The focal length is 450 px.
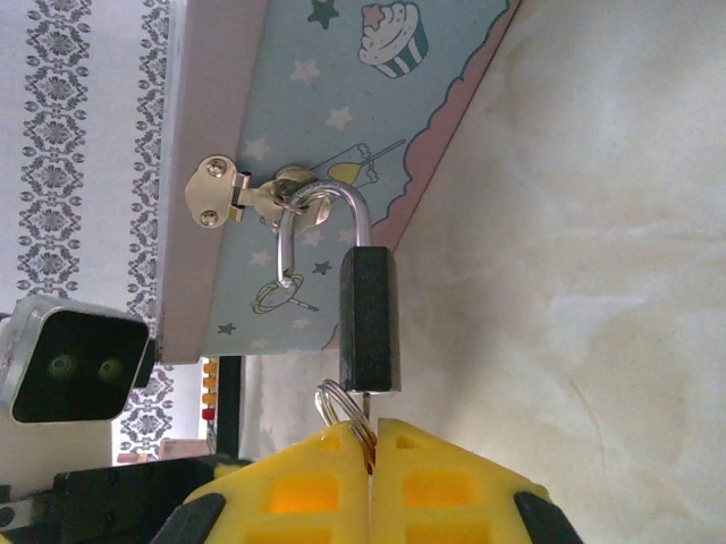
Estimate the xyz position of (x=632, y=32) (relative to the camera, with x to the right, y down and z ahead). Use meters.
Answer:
(0.051, -0.046, 0.083)

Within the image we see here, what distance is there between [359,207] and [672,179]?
0.061 m

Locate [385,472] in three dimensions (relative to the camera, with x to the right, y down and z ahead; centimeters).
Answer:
(0.3, 3.1, 7.0)

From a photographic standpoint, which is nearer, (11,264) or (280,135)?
(280,135)

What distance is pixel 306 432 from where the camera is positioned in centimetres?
23.5

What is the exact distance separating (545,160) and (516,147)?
1.0cm

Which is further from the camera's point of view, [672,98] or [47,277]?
[47,277]

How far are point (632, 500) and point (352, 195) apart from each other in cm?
8.4

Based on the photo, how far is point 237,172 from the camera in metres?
0.116

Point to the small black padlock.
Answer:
[369, 317]

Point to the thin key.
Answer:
[366, 400]

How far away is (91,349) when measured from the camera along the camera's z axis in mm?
170

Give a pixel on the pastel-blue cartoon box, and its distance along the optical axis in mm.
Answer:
(339,101), 113 mm

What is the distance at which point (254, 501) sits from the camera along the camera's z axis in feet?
0.205

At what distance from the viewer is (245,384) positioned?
14.69 inches

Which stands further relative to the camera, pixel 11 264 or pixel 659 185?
pixel 11 264

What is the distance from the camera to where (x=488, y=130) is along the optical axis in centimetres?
11.9

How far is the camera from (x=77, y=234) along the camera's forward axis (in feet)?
2.044

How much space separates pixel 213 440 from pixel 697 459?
391 mm

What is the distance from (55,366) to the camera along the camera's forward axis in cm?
16.1
